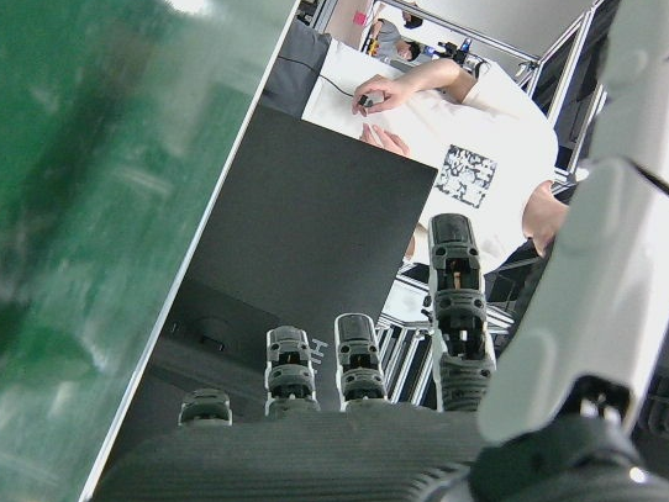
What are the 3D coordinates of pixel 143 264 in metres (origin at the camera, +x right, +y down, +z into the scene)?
(-0.065, 0.005, 0.195)

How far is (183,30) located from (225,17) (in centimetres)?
3.6

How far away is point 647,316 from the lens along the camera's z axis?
0.066 metres

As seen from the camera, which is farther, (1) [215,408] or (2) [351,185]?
(2) [351,185]

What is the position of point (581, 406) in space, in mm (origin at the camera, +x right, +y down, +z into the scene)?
(30, 19, 69)

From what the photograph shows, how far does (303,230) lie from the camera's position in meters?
0.606

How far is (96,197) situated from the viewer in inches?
4.83

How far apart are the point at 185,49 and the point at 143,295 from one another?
0.353 ft

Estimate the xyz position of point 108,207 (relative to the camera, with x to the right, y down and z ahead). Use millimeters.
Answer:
(-53, -10, 132)

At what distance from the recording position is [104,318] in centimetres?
16.5

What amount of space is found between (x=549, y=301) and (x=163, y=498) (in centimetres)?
5.4

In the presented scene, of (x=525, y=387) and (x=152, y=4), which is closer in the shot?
(x=525, y=387)

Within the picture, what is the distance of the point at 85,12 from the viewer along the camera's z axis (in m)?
0.087

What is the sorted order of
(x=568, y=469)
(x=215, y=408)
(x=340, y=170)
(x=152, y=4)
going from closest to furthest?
(x=568, y=469) < (x=152, y=4) < (x=215, y=408) < (x=340, y=170)

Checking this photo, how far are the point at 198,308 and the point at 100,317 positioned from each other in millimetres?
459

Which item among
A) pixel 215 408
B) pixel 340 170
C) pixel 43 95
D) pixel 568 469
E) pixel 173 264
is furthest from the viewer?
pixel 340 170

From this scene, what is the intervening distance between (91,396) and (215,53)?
0.397ft

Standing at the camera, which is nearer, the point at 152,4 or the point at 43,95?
the point at 43,95

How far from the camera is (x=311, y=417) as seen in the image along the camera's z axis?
0.092 meters

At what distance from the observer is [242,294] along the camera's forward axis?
2.004 ft

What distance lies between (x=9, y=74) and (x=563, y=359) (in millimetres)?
78

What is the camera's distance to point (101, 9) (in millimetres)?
92

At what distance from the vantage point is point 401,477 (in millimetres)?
73
